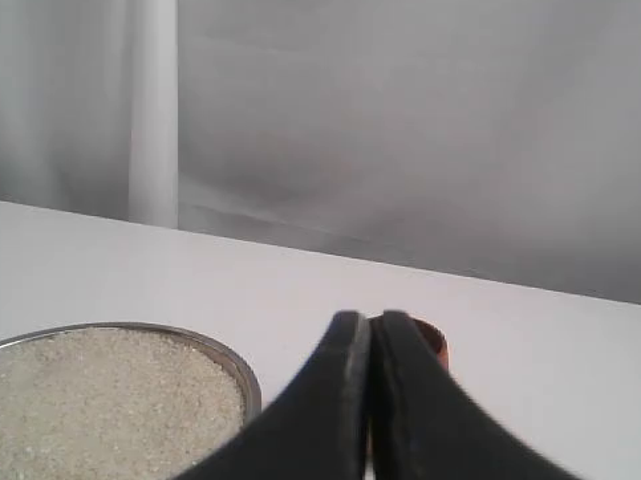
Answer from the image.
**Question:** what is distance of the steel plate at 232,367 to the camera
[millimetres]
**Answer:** 497 mm.

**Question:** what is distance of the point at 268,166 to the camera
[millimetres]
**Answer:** 922 mm.

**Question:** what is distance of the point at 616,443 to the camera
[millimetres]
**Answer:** 468 mm.

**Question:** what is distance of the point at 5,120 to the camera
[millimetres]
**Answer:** 1002 mm.

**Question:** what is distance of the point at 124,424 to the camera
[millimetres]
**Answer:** 445 mm.

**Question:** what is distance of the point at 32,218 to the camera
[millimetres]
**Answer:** 840 mm.

